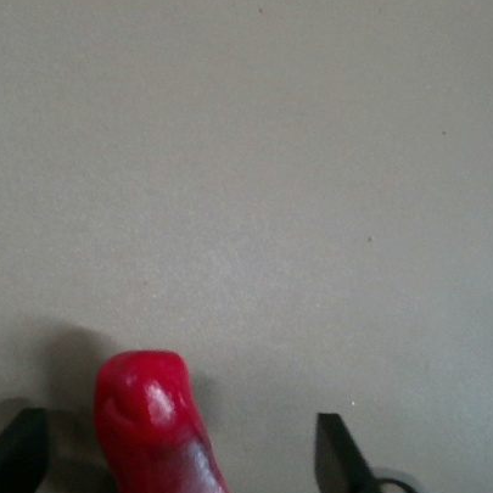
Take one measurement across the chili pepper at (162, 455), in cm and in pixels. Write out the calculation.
Actual span ≈ 2.9 cm
Edges: (111, 469), (210, 443)
Apparent span = √((210 − 111)² + (469 − 443)²) = 102 px
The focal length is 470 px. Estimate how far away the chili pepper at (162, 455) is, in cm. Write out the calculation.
Depth = focal length × actual span / apparent span = 470 × 2.9 / 102 = 13.4 cm
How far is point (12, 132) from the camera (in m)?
0.15
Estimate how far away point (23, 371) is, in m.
0.15
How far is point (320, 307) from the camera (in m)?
0.20
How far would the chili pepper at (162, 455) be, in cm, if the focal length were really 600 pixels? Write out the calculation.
Depth = focal length × actual span / apparent span = 600 × 2.9 / 102 = 17.1 cm
